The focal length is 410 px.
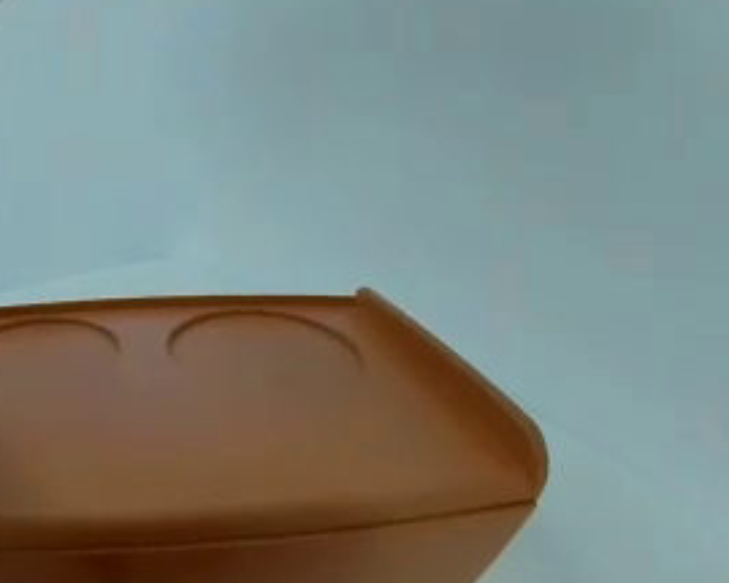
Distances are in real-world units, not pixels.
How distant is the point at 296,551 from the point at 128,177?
635mm

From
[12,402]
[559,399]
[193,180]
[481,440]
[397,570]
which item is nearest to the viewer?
[12,402]

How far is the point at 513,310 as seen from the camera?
0.351 metres

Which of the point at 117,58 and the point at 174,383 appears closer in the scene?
the point at 174,383

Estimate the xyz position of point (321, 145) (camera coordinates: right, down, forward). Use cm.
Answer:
(-3.4, -13.8, 40.9)

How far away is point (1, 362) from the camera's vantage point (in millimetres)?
105

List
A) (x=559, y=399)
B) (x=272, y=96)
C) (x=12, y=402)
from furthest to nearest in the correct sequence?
(x=272, y=96)
(x=559, y=399)
(x=12, y=402)

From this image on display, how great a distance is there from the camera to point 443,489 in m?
0.124

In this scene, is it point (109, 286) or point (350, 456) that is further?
point (109, 286)

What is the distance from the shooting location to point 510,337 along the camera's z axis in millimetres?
356

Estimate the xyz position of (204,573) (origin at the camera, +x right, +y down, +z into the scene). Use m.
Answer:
(-0.038, 0.074, 0.086)

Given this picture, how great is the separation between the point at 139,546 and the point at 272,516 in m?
0.037

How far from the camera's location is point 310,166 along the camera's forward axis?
1.378ft

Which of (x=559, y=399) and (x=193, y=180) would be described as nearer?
(x=559, y=399)

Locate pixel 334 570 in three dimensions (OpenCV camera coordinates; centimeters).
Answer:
(-0.3, 8.2, 10.8)

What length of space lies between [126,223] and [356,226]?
41.4cm

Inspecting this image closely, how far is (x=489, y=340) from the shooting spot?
36.7 centimetres

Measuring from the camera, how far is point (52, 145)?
683mm

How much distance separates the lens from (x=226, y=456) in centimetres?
10.4

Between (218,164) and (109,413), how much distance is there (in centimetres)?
43.1

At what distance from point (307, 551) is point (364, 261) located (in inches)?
12.88

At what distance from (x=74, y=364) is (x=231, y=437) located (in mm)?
64

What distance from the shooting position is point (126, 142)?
560mm
